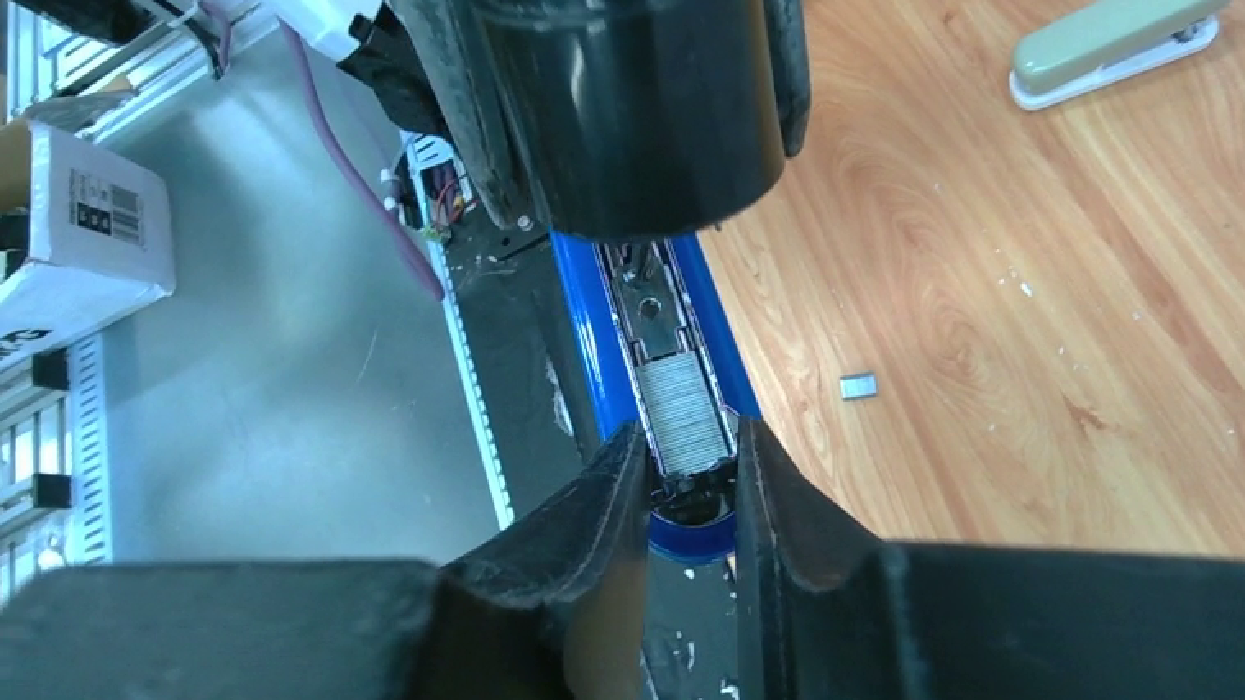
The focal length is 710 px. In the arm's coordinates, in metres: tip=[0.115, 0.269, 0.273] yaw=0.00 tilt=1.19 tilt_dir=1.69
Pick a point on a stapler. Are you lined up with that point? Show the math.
Stapler: at (1147, 27)
Where the gripper would land if it went straight down: (822, 516)
Offset right in the image: about 0.185 m
Offset up in the image: about 0.235 m
Image right, in the arm's axes = (cos(yaw), sin(yaw)) = (cos(0.00), sin(0.00)) = (1.000, 0.000)
Image up, in the arm's axes = (-sin(yaw), cos(yaw)) = (0.000, 1.000)
Move = offset right * image right + offset up * image up = 0.185 * (1.000, 0.000) + 0.235 * (0.000, 1.000) = (0.185, 0.235) m
Target = tip + move = (0.115, 0.269) + (0.185, 0.235) = (0.300, 0.504) m
Length of the move = sqrt(0.185^2 + 0.235^2) = 0.299 m
Lined up (within 0.02 m)? 0.299 >= 0.02, so no
